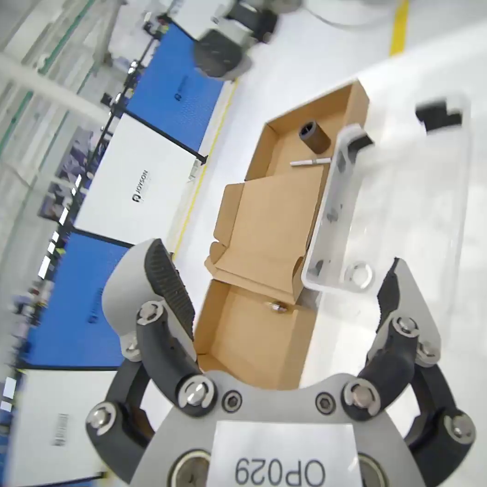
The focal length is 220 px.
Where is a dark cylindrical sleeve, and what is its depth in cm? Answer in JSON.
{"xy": [314, 136], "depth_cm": 51.9}
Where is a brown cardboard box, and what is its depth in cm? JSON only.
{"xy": [265, 217], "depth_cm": 55.2}
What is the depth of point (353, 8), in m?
1.85
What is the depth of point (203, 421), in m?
0.06
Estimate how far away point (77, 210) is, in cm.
227.2
